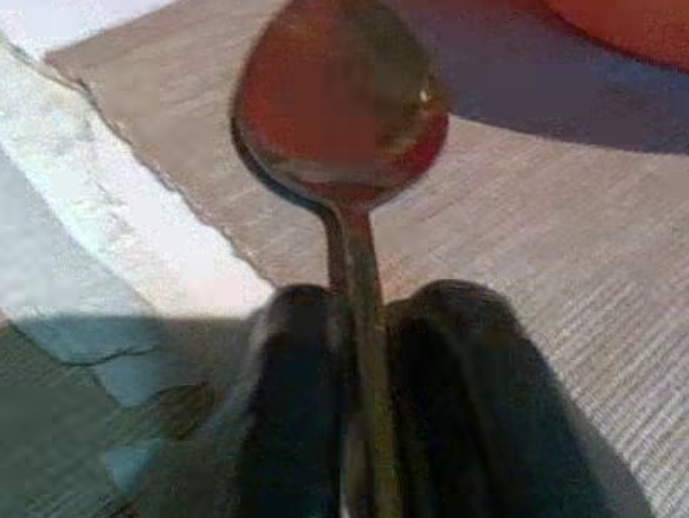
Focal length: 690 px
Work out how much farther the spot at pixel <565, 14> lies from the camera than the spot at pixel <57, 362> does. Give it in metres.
0.052 m
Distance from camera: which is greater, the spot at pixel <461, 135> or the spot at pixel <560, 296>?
the spot at pixel <461, 135>
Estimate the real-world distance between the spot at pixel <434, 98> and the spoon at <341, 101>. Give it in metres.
0.019 m
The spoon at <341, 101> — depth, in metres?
0.140 m
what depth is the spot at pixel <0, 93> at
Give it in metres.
0.142 m
